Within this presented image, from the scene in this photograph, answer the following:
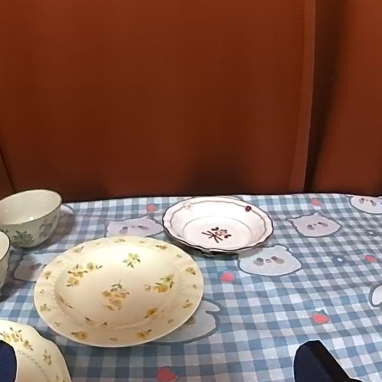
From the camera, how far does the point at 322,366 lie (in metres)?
0.085

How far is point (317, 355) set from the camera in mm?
91

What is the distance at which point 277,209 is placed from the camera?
0.648 meters

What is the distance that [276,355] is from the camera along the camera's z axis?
0.327 m

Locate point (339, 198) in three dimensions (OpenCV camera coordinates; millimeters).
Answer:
(324, 7, 681)

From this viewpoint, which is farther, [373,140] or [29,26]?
[373,140]

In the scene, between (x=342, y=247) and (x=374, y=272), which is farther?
(x=342, y=247)

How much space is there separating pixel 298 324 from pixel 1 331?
347 mm

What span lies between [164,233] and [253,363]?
0.287 m

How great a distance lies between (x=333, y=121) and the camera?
64.5 cm

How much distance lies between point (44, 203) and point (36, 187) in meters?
0.119

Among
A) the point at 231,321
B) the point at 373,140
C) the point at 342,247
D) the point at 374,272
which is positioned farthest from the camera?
the point at 373,140

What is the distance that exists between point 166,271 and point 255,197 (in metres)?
0.308

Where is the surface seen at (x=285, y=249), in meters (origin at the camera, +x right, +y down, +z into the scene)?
(0.154, 0.091, 0.524)

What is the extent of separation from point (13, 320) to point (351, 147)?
27.60 inches

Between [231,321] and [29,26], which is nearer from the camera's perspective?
[231,321]

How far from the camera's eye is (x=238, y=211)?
0.588 metres

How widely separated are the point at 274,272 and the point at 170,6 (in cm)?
45.8

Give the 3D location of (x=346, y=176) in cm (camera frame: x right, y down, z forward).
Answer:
(34.9, -4.3, 70.0)

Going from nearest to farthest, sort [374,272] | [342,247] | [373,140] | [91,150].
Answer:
[374,272]
[342,247]
[91,150]
[373,140]

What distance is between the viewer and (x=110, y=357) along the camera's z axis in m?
0.316

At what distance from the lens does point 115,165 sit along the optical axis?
0.634 meters

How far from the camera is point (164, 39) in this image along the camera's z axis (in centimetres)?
53.5
